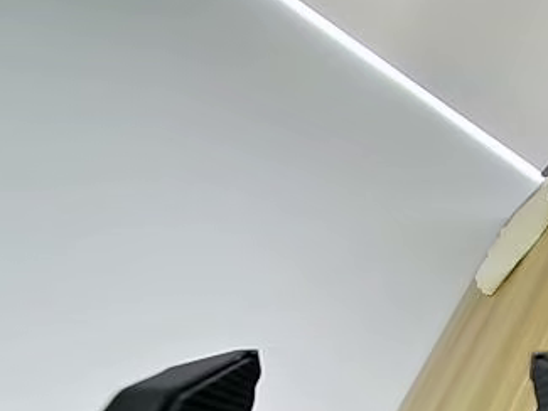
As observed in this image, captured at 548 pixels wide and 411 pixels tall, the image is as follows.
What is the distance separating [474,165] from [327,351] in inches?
19.03

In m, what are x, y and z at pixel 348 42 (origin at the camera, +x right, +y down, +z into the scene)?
(0.150, -0.314, 1.069)

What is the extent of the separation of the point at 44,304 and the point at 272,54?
0.580 m

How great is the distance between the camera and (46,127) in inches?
35.65

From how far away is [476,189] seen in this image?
37.50 inches

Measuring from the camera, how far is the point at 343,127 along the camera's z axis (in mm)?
978

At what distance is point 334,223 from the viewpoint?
87.9 centimetres

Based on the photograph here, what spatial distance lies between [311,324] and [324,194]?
235 millimetres

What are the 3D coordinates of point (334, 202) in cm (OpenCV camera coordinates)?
(10.4, -0.5, 89.7)

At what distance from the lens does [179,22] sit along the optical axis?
40.78 inches

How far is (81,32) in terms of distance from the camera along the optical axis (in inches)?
39.24

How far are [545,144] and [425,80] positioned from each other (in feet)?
0.860

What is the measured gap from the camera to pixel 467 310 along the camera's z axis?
0.774 m

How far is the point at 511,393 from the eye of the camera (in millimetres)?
425

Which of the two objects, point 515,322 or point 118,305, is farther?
point 118,305

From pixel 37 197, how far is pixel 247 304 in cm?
33.3

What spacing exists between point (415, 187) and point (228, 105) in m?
0.357

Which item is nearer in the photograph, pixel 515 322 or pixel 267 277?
pixel 515 322

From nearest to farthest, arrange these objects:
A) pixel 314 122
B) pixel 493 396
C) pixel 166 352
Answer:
pixel 493 396
pixel 166 352
pixel 314 122

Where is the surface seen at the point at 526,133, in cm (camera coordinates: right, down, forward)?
(48.1, -14.4, 94.7)

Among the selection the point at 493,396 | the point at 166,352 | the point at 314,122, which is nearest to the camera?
the point at 493,396

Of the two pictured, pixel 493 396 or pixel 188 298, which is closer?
pixel 493 396

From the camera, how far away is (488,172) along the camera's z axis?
978 millimetres
